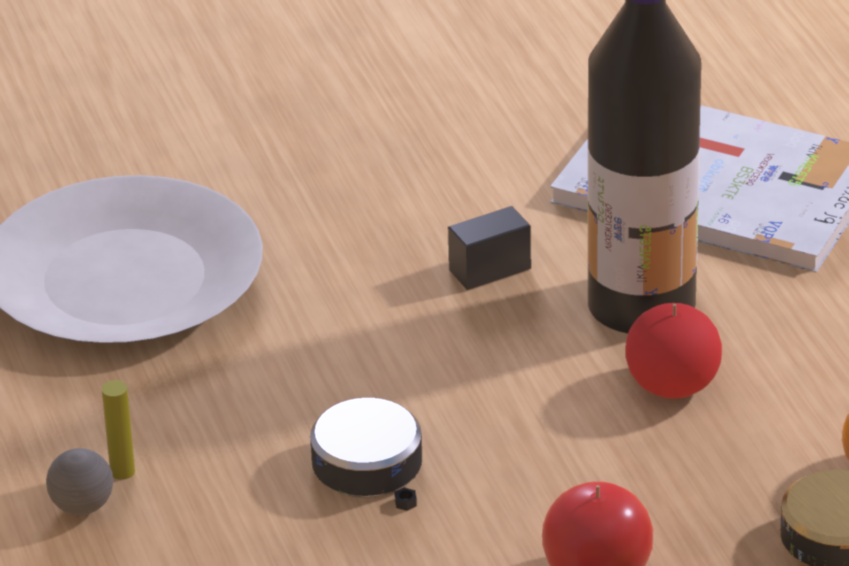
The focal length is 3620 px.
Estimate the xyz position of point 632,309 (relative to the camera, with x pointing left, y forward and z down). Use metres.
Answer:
(-0.166, 2.889, 0.021)

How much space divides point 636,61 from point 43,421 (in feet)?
1.778

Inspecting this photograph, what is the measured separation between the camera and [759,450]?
9.134ft

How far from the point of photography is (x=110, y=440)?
275.5 cm

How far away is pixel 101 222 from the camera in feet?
9.953

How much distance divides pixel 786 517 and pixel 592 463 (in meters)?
0.177

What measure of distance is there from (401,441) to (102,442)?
0.241 meters

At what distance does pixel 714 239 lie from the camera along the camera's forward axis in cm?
299.6

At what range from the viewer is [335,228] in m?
3.031

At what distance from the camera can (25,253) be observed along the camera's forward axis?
9.823 feet

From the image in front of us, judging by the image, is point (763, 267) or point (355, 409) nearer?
point (355, 409)

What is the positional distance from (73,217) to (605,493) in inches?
24.42

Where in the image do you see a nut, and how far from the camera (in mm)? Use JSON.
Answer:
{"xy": [405, 494], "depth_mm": 2746}

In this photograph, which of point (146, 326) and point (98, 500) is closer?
point (98, 500)

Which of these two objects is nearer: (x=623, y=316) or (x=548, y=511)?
(x=548, y=511)

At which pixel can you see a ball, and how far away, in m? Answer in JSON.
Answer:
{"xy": [79, 481], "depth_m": 2.711}

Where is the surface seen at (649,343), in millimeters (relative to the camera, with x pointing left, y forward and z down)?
(-174, 2799, 47)

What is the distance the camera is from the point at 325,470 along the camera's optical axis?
274.6cm

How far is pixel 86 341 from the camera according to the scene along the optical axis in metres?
2.915
